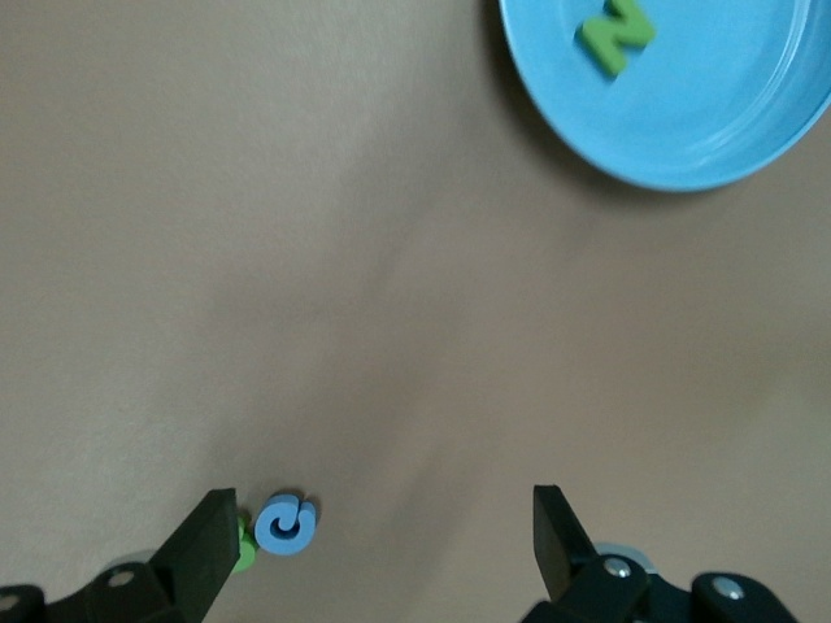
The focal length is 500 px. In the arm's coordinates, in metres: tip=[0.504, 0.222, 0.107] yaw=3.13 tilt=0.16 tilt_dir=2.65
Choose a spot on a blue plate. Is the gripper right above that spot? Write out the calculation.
Blue plate: pixel (725, 90)
Where the gripper would land: (366, 385)
Error right in the picture ≈ 0.197 m
Error up in the picture ≈ 0.155 m
Picture right, in the arm's axes = (cos(yaw), sin(yaw)) = (cos(3.13), sin(3.13)) = (-1.000, 0.012)
Picture up, in the arm's axes = (-sin(yaw), cos(yaw)) = (-0.012, -1.000)
Move = error right · picture right + error up · picture up = 0.197 · (-1.000, 0.012) + 0.155 · (-0.012, -1.000) = (-0.199, -0.153) m
Goal = tip + move = (0.504, 0.222) + (-0.199, -0.153) = (0.305, 0.069) m
Distance to move = √((-0.199)² + (-0.153)²) = 0.251 m
Lined up (within 0.02 m)? 0.251 ≥ 0.02, so no
